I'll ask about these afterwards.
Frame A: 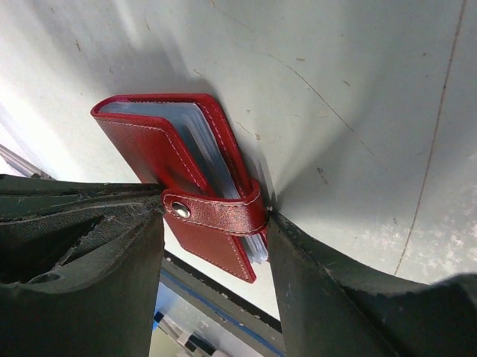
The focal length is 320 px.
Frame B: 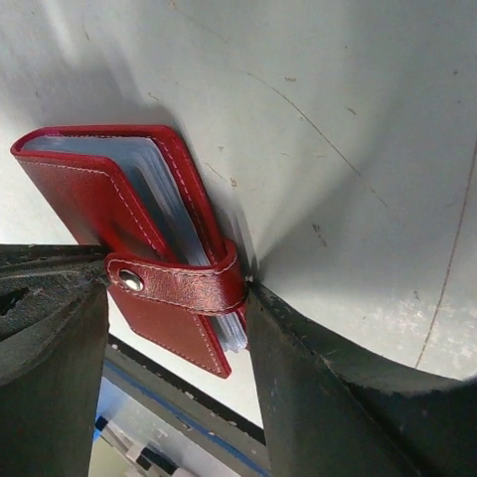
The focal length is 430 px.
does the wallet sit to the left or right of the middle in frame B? left
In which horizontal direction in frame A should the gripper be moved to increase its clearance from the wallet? right
